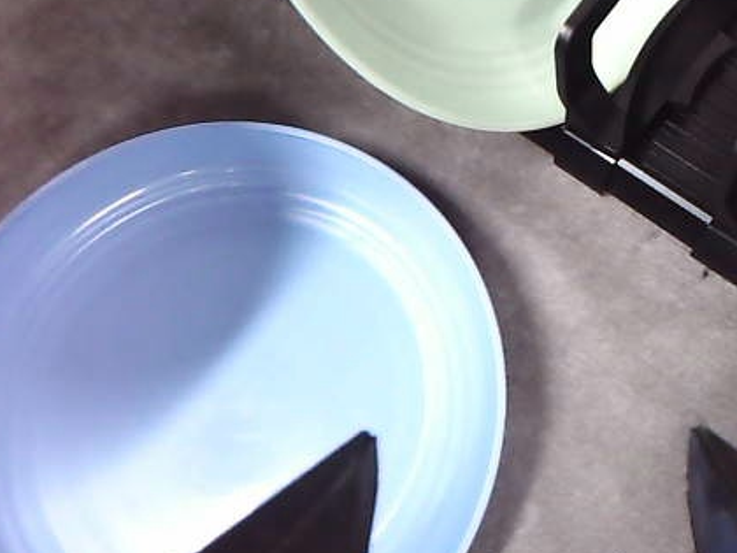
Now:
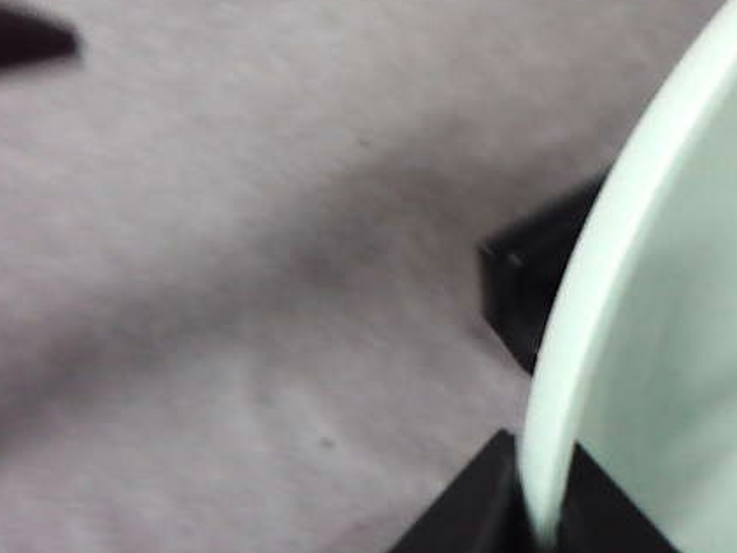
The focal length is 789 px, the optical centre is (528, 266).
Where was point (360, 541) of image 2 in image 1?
[54, 140]
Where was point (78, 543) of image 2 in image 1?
out of view
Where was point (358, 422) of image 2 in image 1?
[21, 29]
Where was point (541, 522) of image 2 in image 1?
moved
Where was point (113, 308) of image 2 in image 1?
out of view
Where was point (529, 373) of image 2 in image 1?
out of view
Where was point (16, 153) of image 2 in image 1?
out of view
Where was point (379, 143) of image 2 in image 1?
out of view
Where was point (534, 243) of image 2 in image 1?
out of view
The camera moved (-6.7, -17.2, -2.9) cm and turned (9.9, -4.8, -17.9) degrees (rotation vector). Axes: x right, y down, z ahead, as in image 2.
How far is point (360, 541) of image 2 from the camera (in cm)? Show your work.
Match in image 1: (54, 140)
Lens distortion: small
Corrected for the turn = (54, 140) rotated by (-9.9, 4.8, 17.9) degrees = (186, 158)
Disparity in y = 158 - 541 = -383 px
Pixels from centre = 158 - 266 = -108 px
Depth = (focal length × move down - pixels from centre × move ahead) / disparity = (789 × (-17.2) - (-108) × (-2.9)) / (-383) = (-13570.8 - 313.2) / (-383) = -13884 / (-383) = 36.3 cm
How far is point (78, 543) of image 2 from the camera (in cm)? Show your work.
Match in image 1: out of view, so can't triangulate
Depth by eye ≈ 36.3 cm
